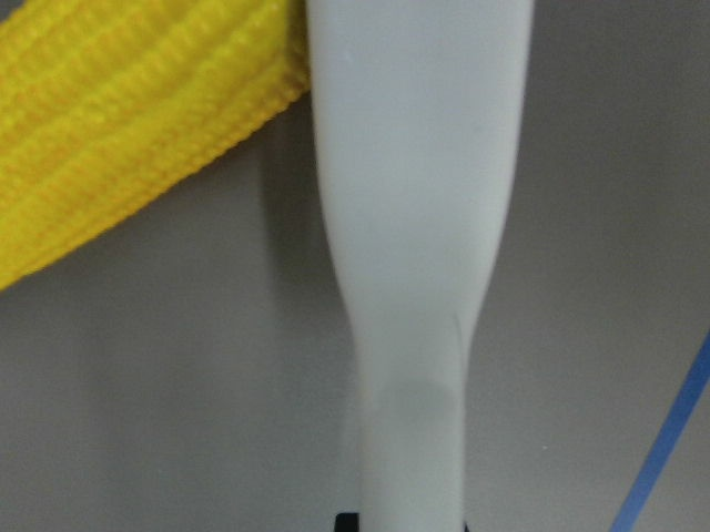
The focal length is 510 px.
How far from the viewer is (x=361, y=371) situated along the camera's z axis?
0.121 m

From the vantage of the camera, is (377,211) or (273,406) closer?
(377,211)

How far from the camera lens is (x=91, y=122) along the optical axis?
128 mm

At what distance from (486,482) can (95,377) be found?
0.170m

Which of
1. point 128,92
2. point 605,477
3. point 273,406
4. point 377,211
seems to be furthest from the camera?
point 605,477

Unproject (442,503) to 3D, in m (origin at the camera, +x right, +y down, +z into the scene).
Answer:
(0.020, 0.057, 0.121)

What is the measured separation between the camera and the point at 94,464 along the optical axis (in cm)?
21.8

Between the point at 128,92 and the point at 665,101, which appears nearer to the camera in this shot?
the point at 128,92

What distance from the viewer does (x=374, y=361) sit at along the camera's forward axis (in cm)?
11.5

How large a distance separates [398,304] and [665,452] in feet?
0.617

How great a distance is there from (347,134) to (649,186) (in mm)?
118

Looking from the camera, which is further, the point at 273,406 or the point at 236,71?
the point at 273,406

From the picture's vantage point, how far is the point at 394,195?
103 millimetres

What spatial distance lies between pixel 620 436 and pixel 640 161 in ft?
0.404

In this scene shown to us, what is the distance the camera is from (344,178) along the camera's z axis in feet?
0.344

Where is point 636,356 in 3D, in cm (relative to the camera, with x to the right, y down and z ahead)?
(11.0, 3.6, 20.1)

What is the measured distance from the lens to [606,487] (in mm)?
234

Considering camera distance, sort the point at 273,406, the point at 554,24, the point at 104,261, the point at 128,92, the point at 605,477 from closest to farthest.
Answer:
1. the point at 128,92
2. the point at 554,24
3. the point at 104,261
4. the point at 273,406
5. the point at 605,477

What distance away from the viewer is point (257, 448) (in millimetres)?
216

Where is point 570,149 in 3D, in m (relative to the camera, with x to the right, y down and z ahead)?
(0.067, -0.036, 0.161)

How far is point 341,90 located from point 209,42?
3.9 cm

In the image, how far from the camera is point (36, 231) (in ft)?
0.468

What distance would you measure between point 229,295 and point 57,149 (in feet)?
0.236
